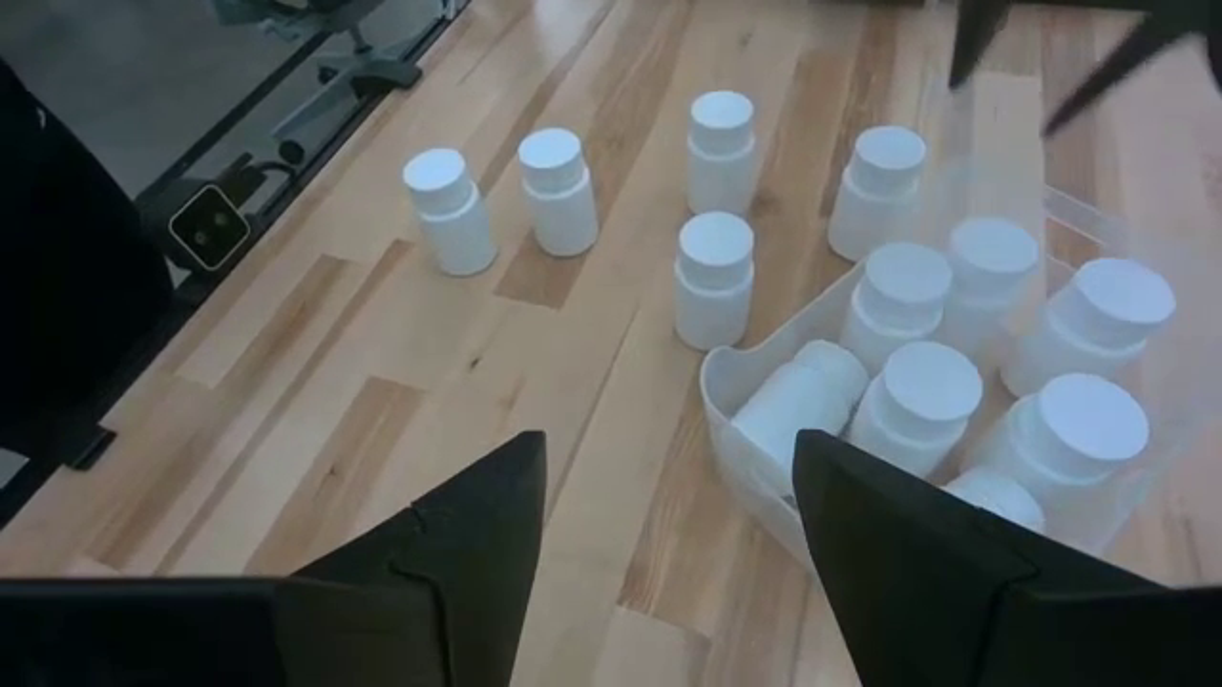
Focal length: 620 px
> What width must the gripper clear to close on the white cap at (722, 111)?
3.3 centimeters
> What width must the gripper clear to close on the bottle at (558, 187)?
3.7 centimeters
> Tell me the actual length of the bottle at (558, 187).
7.6 centimeters
> In three-dimensional space, how far apart are the bottle at (558, 187) and the white cap at (722, 111)?
10.3 centimeters
> Checking: how far is the bottle at (558, 187) from my camera right now?
35.1 centimeters
